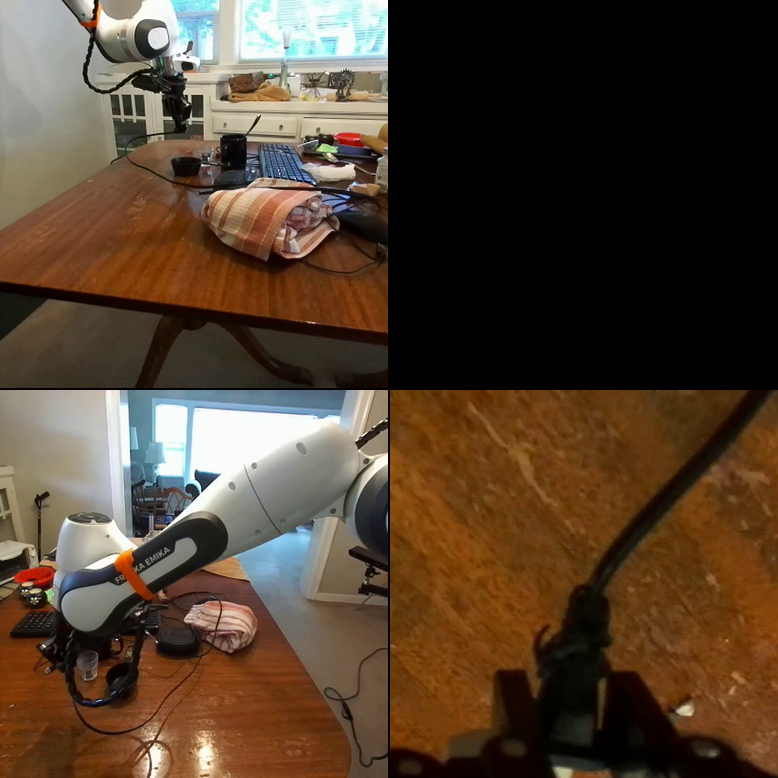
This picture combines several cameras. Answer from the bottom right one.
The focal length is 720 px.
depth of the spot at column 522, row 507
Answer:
26.6 centimeters
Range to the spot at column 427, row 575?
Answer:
26.8 centimeters
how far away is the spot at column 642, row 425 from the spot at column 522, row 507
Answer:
4.9 centimeters
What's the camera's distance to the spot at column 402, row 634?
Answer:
27.6 centimeters
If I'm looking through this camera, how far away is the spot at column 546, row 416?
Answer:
25.2 centimeters
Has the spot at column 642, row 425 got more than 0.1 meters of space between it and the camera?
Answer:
yes
